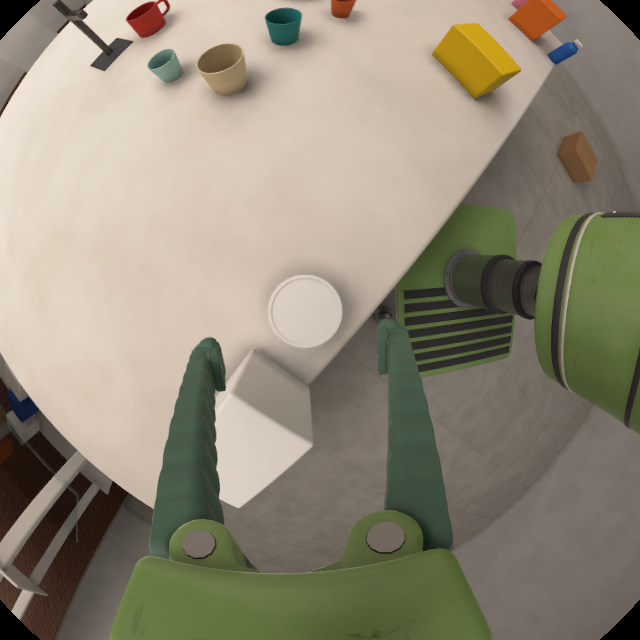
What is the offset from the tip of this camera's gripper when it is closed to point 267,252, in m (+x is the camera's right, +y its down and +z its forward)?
(-0.074, -0.146, 0.207)

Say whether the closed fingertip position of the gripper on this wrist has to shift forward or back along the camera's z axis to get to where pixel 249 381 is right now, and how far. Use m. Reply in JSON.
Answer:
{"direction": "forward", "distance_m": 0.127}

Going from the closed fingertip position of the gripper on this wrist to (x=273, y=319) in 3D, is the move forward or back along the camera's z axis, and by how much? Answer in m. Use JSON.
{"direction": "forward", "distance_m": 0.156}

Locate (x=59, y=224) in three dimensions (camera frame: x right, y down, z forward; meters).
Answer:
(-0.655, -0.240, 0.370)

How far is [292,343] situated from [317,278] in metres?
0.108

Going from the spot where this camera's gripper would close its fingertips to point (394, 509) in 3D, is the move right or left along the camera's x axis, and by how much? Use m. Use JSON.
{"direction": "right", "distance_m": 0.039}

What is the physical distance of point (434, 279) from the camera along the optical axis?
29.17 inches

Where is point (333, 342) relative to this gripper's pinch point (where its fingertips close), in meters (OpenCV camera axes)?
(0.045, 0.016, 0.254)

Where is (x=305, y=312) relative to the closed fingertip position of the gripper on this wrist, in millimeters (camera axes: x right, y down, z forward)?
(-3, -38, 157)

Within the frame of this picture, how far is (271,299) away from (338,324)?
0.358 feet

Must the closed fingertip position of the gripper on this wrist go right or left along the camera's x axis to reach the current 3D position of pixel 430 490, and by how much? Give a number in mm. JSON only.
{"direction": "right", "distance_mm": 51}

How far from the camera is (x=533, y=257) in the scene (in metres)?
1.280

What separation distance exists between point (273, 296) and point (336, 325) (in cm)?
10.6

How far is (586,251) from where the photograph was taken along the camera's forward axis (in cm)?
21.1

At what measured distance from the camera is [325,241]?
0.441 metres

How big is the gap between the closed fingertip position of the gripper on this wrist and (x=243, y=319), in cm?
26.4

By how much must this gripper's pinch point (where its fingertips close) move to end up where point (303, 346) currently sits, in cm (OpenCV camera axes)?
(-0.7, 1.5, 16.7)

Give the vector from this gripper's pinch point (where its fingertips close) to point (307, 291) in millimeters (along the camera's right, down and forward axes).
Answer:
(0, -69, 150)

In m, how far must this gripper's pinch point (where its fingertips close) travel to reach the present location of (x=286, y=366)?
0.270

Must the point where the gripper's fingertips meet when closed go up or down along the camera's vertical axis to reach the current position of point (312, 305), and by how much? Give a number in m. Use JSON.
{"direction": "up", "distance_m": 0.048}
